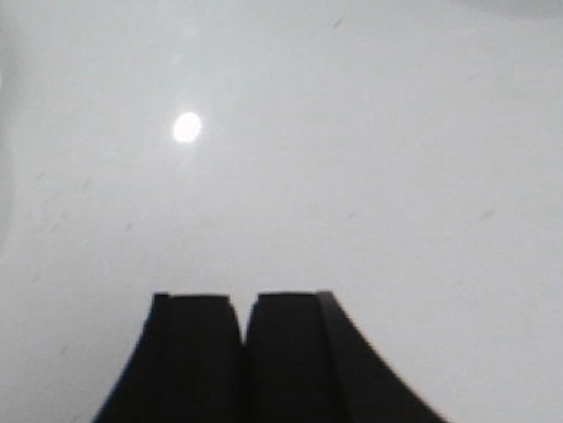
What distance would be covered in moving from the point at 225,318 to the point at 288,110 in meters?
0.28

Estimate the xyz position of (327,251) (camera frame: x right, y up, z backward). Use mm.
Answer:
(22, -19, -345)

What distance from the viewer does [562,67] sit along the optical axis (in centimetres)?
41.0

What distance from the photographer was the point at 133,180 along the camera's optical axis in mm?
352

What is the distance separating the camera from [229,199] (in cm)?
35.2

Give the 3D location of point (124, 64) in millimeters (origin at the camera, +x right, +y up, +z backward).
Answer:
(-86, 80, -384)

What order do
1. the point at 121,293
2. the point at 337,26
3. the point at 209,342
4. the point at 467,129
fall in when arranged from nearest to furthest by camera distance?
1. the point at 209,342
2. the point at 121,293
3. the point at 467,129
4. the point at 337,26

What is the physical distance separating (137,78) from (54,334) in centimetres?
14.4

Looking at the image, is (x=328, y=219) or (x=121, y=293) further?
(x=328, y=219)

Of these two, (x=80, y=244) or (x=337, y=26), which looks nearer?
(x=80, y=244)

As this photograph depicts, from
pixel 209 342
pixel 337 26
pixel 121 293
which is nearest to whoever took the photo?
pixel 209 342

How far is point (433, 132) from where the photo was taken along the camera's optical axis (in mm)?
382

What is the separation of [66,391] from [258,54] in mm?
203

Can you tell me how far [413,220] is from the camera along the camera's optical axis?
0.36 metres

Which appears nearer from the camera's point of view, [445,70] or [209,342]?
[209,342]

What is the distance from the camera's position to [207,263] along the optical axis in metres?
0.34

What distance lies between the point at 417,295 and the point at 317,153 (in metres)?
0.09

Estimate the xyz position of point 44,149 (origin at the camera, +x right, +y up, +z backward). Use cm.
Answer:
(-12.0, 3.1, -35.5)

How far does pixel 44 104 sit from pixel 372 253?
0.18 meters

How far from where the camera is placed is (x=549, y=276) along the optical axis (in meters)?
0.35

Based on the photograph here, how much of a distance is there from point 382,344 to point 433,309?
1.17 inches

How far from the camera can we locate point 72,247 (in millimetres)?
332

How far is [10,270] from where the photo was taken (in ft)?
1.06
